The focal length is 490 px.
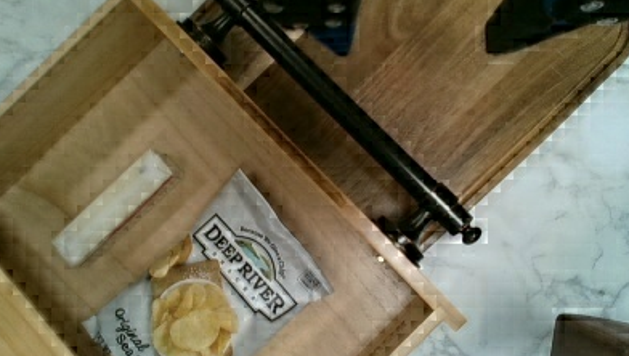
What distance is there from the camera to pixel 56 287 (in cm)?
44.8

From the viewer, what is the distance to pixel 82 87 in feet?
1.429

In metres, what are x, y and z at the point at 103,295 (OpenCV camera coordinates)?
(-0.188, 0.105, 0.446)

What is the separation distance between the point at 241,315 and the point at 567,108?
0.329 m

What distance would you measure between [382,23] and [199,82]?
6.99 inches

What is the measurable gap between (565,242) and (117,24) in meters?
0.427

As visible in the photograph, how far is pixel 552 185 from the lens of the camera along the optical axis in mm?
443

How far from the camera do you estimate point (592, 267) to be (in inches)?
17.10

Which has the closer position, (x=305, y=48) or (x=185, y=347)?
(x=185, y=347)

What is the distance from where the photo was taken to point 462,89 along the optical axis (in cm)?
44.4

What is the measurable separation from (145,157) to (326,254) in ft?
0.574

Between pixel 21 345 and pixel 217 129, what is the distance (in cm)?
22.3

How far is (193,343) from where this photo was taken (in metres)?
0.394

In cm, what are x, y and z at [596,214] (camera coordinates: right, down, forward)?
(25.0, 3.2, 43.7)

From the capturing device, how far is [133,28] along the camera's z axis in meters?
0.425

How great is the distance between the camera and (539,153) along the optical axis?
446 millimetres

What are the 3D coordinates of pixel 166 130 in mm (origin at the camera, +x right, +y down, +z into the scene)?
(-136, -43, 456)

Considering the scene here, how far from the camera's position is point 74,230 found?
418 millimetres

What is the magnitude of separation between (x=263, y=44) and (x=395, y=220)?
18.8 cm

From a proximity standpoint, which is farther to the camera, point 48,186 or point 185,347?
point 48,186
